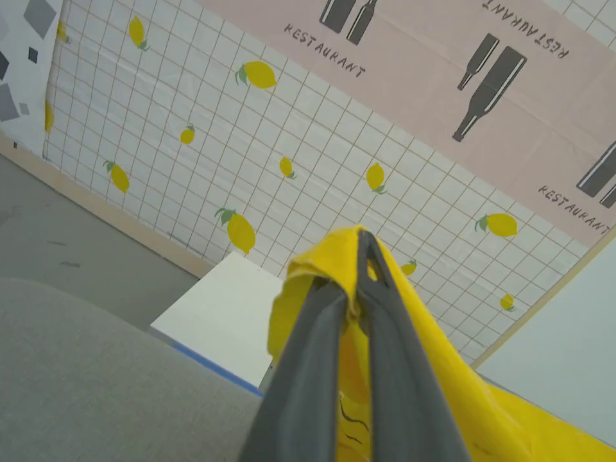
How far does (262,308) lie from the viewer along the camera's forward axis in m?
0.713

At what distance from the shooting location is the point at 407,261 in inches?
27.72

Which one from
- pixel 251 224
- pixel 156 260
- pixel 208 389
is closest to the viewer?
pixel 208 389

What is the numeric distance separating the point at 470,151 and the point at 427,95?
139 millimetres

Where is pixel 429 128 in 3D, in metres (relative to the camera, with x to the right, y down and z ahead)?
(0.239, -0.203, 0.585)

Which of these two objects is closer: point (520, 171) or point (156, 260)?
point (520, 171)

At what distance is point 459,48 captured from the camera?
1.706 ft

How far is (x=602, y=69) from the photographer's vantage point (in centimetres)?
47.4

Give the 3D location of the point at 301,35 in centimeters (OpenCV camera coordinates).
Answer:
(-1.2, -37.2, 58.0)

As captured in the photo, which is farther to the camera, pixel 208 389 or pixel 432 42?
pixel 432 42

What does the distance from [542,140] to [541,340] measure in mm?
675

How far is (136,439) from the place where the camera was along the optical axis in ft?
0.810

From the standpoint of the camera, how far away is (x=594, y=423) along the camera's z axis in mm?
956

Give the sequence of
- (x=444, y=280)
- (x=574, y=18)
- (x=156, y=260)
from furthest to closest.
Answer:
(x=156, y=260) > (x=444, y=280) > (x=574, y=18)

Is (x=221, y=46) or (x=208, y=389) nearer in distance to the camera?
(x=208, y=389)

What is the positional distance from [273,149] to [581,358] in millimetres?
1105

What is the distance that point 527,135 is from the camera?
544 millimetres

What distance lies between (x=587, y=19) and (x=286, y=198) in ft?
2.144

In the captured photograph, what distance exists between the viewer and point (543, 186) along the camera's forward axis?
57.0 centimetres

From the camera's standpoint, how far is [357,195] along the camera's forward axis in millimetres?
676

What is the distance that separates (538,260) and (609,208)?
0.168 metres

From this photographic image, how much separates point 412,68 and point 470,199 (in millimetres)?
285

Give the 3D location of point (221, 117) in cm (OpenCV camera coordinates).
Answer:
(-18.7, -24.7, 68.8)
